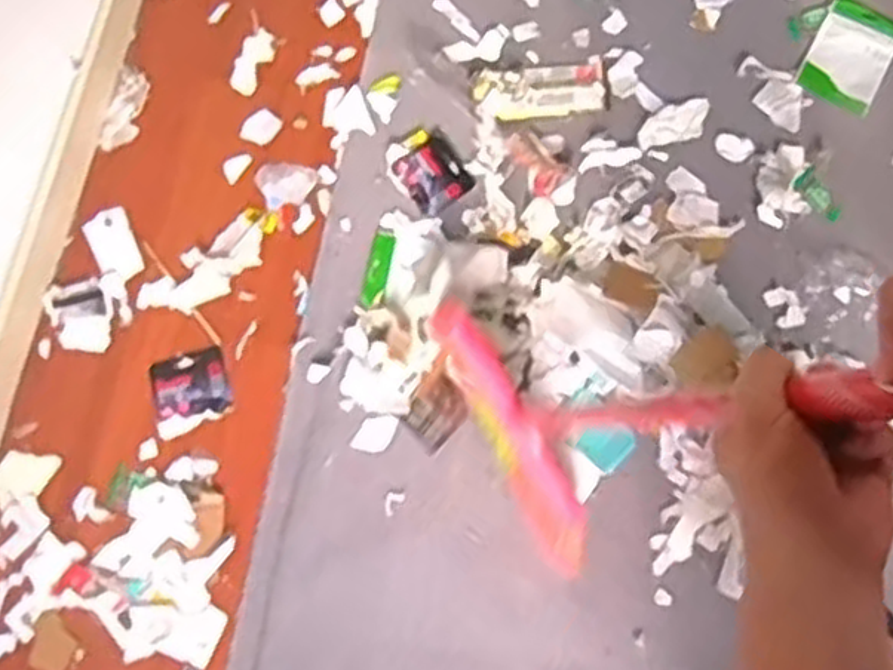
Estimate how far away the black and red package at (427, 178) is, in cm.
148.4
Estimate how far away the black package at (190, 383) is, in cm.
136.7
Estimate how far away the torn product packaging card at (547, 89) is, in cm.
153.2
